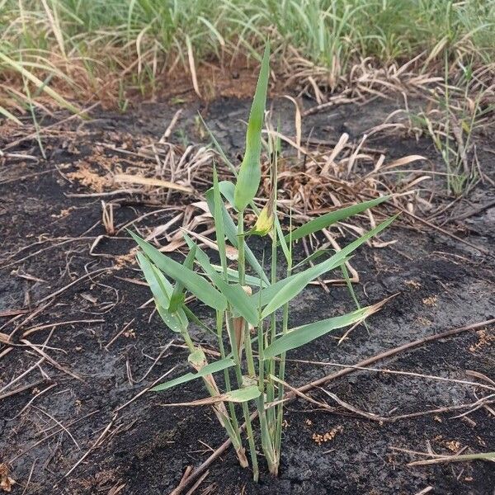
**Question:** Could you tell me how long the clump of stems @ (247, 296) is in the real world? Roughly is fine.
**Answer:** Best guess, 48 centimetres.

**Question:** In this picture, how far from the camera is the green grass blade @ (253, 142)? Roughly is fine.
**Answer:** Somewhere near 85 centimetres.

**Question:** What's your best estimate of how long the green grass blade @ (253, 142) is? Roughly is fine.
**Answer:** It comes to about 17 centimetres.

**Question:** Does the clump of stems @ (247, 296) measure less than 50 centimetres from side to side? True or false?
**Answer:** true

